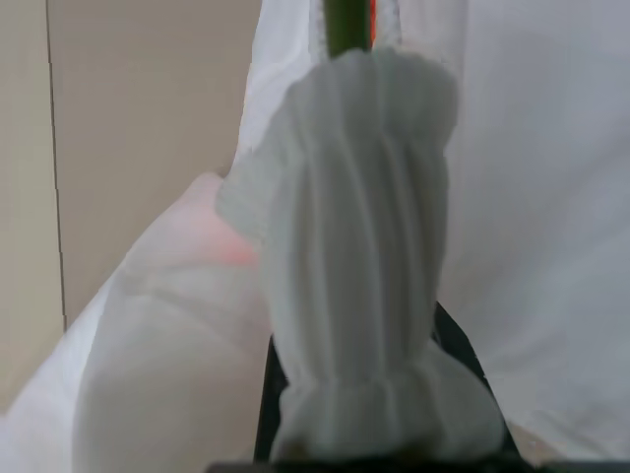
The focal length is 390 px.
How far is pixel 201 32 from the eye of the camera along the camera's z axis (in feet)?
0.609

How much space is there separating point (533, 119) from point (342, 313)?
11.5 cm

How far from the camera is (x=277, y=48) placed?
6.30 inches

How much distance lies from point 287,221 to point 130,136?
0.165m

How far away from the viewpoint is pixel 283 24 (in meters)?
0.161

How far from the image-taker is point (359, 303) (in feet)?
0.200

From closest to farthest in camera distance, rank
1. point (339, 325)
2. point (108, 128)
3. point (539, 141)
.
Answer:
point (339, 325) → point (539, 141) → point (108, 128)

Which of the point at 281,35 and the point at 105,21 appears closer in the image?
the point at 281,35

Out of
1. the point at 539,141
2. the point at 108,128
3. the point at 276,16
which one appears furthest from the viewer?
the point at 108,128

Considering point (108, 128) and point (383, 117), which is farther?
point (108, 128)

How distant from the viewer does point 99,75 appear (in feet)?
0.695

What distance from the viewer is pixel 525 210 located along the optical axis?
13.0 cm

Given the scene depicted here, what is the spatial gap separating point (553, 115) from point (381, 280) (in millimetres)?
110

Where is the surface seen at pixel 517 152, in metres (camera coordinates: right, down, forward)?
(0.072, -0.029, 0.133)

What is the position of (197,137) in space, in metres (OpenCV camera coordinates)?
(-0.052, -0.046, 0.181)

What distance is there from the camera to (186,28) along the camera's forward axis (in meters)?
0.190

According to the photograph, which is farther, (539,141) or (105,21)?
(105,21)

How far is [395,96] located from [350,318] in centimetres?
3.9

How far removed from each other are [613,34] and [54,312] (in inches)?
10.68

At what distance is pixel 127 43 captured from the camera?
8.12 inches

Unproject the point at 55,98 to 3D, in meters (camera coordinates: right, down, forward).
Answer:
(-0.147, -0.081, 0.224)

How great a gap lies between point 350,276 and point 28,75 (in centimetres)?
27.1

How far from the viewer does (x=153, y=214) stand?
7.36 inches
